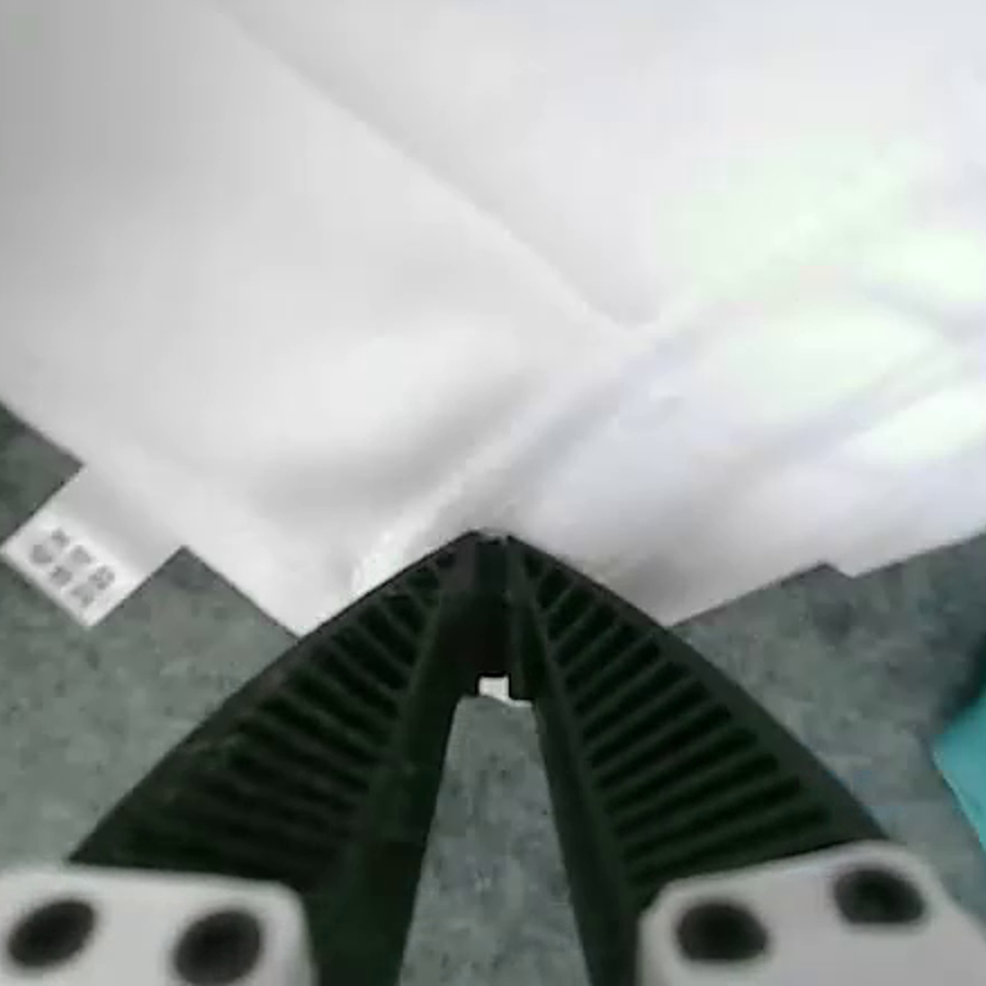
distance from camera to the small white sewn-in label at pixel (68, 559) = 15 centimetres
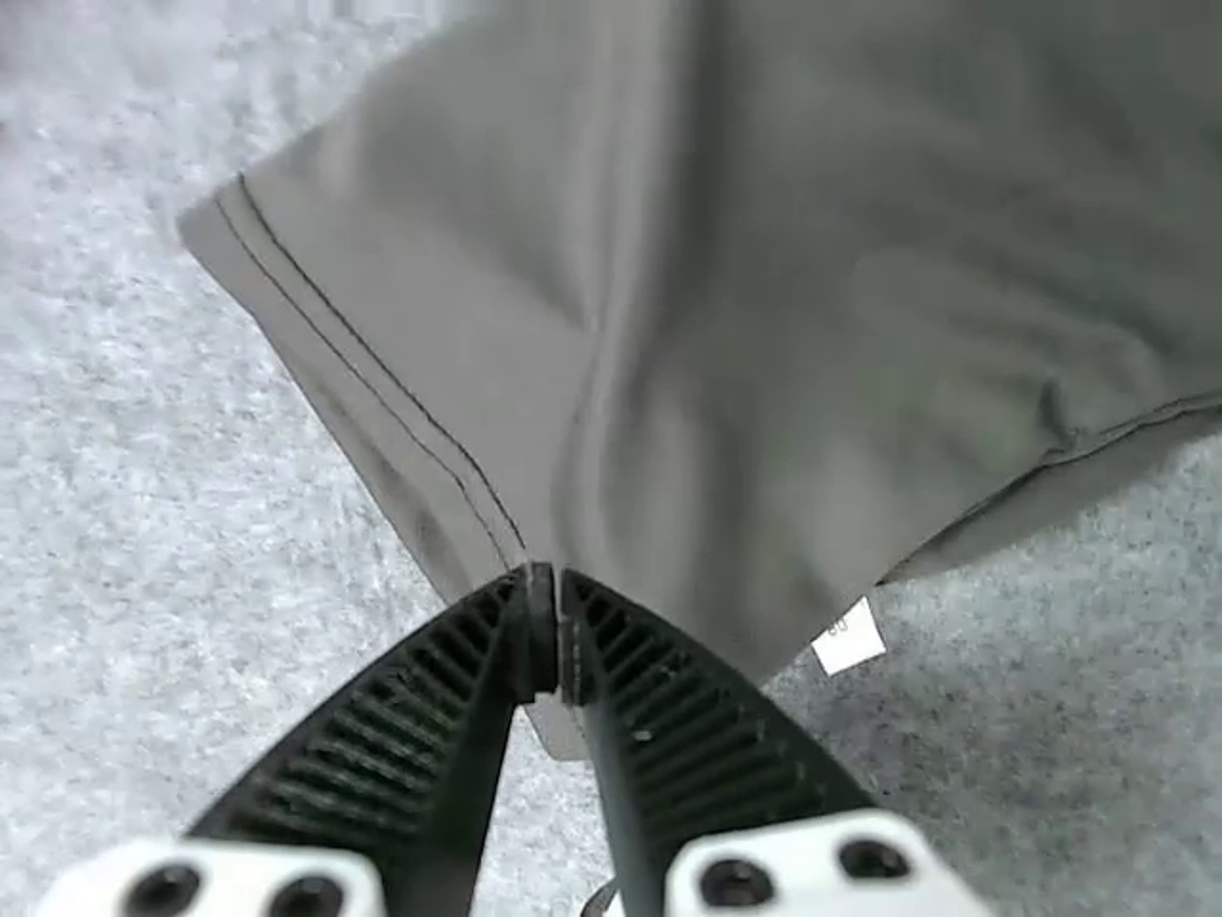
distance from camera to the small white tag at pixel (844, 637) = 22 centimetres
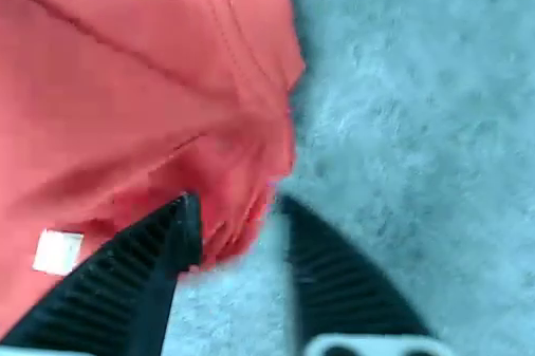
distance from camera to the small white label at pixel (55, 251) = 17 centimetres
